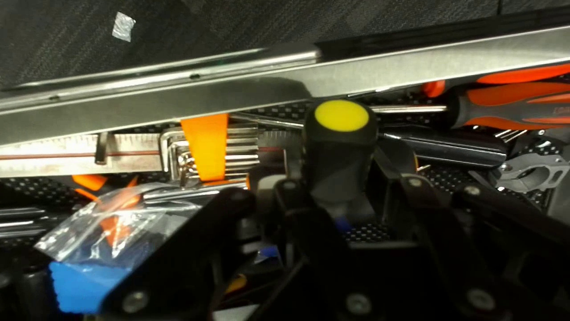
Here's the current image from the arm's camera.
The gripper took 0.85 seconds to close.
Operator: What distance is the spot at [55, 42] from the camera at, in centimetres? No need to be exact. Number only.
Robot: 90
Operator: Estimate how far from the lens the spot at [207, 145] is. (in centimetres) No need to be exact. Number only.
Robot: 21
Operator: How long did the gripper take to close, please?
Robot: 0.85 seconds.
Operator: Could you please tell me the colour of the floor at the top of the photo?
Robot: The floor at the top of the photo is dark grey.
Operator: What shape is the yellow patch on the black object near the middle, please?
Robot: A rounded oval.
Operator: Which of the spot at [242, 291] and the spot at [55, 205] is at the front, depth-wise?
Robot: spot at [55, 205]
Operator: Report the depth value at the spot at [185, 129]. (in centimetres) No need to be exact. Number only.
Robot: 21
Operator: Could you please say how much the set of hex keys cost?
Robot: I'm sorry, but the photo can't tell me what the hex keys cost.
